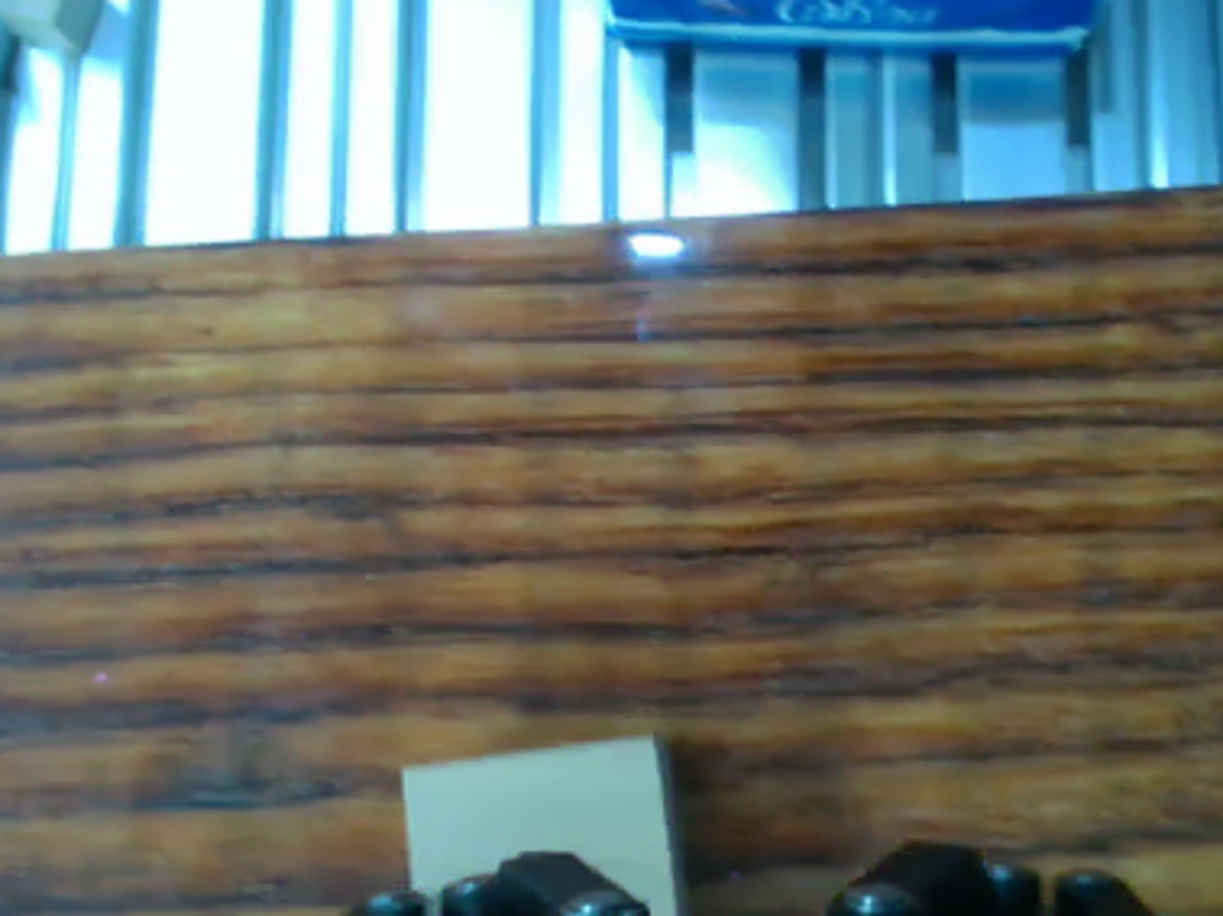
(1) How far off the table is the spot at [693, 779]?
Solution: About 0.0 centimetres
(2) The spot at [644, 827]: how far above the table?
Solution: About 5.6 centimetres
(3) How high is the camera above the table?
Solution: About 41.1 centimetres
